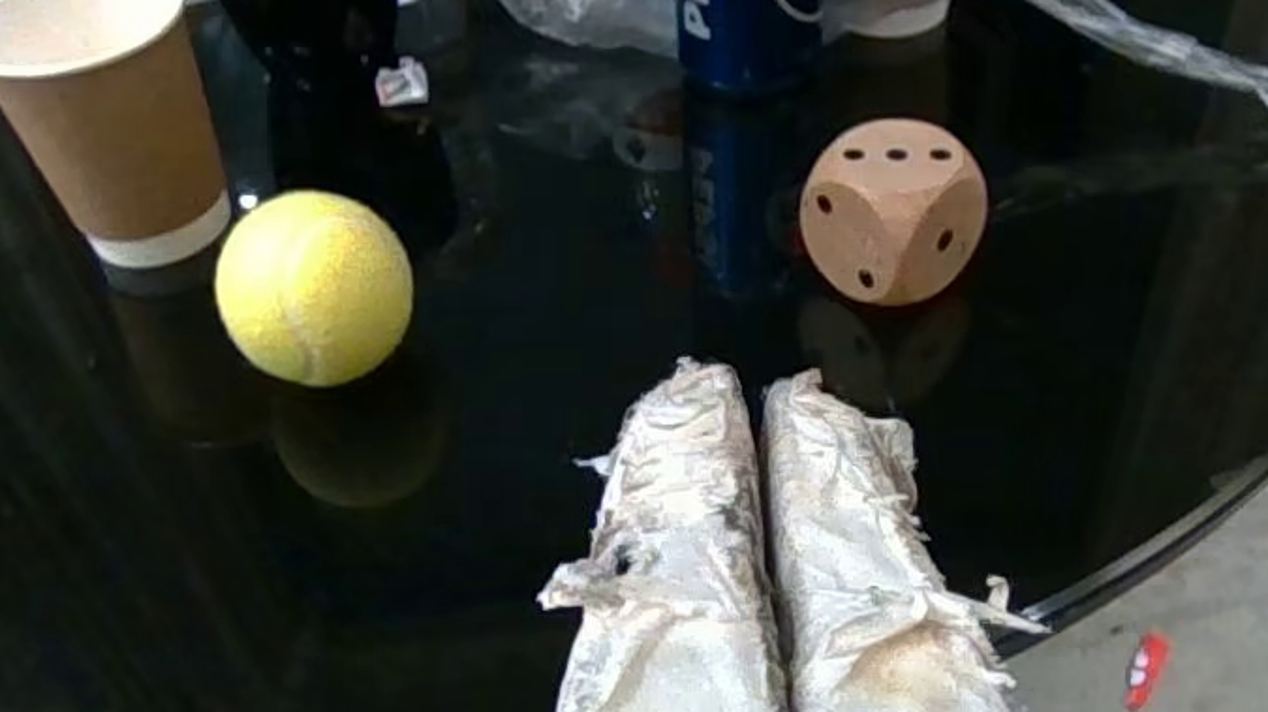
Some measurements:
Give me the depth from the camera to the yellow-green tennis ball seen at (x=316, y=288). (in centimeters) 39.6 cm
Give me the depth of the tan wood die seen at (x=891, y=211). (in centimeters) 41.5 cm
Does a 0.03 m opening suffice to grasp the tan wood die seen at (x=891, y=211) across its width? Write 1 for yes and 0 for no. 0
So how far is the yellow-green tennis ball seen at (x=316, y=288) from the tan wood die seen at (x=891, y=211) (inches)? 7.7 in
